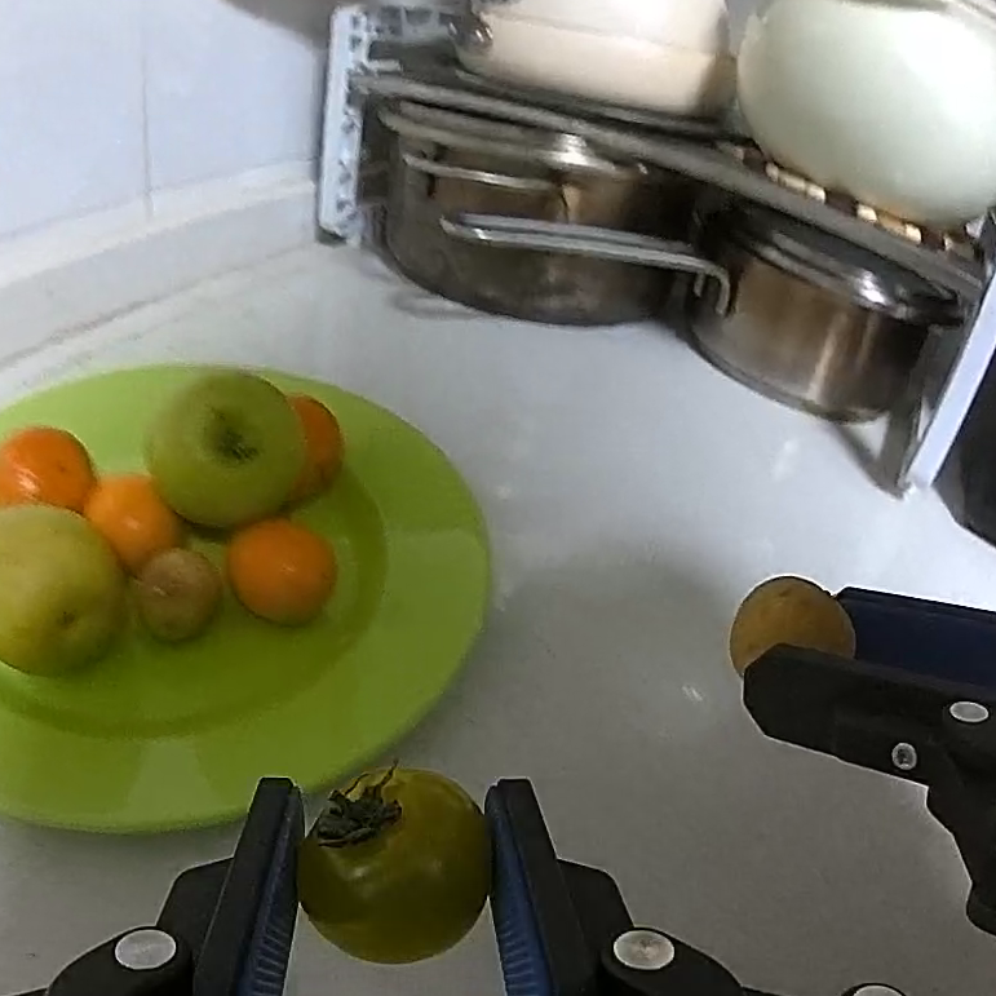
1. Planning a pinch grasp on the small brown fruit located at <177, 596>: how wide is it? Give it in centimeters. Answer in JSON.
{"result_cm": 2.6}
2. Camera distance of the green tomato located at <397, 867>? Give it in centimeters. Answer in JSON.
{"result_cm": 10.3}
3. hey which is further back, the pot rack located at <796, 193> or the white kettle located at <881, 98>
Answer in JSON.
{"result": "pot rack"}
4. Depth-wise, the yellow-green pear located at <35, 589> or the green plate located at <403, 615>: which comes first? Answer in JSON.
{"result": "yellow-green pear"}
5. Camera-to-small brown fruit located at <177, 596> range? Give it in centimeters. Answer in JSON.
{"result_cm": 22.7}
